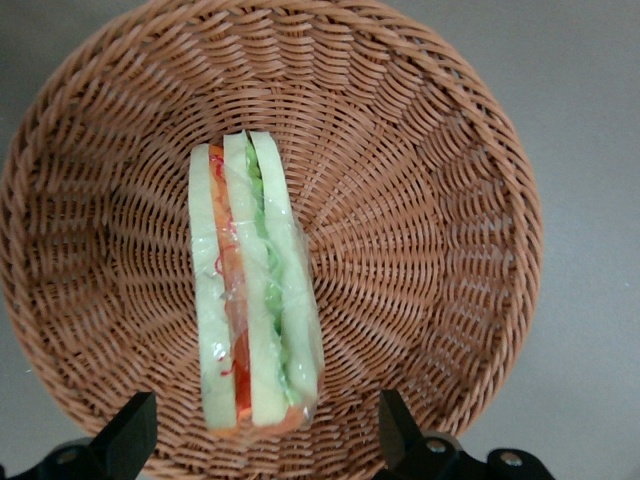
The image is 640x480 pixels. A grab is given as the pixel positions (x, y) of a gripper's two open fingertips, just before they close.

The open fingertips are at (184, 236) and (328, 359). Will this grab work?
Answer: No

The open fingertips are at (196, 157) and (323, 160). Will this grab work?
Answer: No

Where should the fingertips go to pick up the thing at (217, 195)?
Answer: [[179, 304], [337, 297]]

